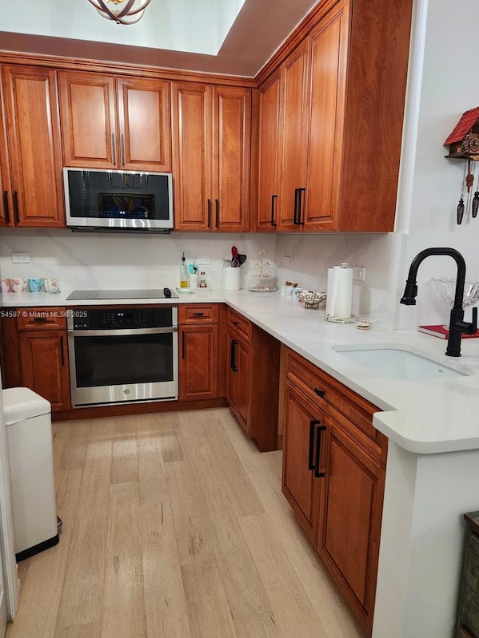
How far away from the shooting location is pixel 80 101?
2.99 metres

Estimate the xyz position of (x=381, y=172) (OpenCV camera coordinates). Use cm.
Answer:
(69, -71, 207)

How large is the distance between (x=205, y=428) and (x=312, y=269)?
4.53 ft

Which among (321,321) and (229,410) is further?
(229,410)

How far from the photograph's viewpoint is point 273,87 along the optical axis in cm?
291

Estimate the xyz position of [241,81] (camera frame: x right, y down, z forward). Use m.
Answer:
(0.01, -1.80, 3.22)

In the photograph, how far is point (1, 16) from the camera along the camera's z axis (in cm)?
259

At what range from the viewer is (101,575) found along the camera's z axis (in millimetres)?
1744

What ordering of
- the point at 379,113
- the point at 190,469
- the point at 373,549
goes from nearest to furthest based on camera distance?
the point at 373,549 < the point at 379,113 < the point at 190,469

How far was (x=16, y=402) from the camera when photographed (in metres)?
1.76

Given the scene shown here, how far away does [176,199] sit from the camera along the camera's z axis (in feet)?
10.8

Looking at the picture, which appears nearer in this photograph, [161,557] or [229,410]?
[161,557]

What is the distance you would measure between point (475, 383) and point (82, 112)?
9.80ft

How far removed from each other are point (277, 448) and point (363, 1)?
2.44 metres

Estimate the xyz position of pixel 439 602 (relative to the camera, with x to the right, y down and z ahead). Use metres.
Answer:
(0.53, 0.76, 1.15)

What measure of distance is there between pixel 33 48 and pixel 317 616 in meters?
3.50

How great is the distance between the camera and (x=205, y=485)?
92.8 inches

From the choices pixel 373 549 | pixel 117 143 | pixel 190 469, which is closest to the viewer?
pixel 373 549

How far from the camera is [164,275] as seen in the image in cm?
364

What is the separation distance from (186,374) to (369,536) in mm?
2106

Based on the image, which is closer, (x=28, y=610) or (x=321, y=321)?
(x=28, y=610)

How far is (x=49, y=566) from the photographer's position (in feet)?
5.87

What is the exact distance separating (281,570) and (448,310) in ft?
4.83
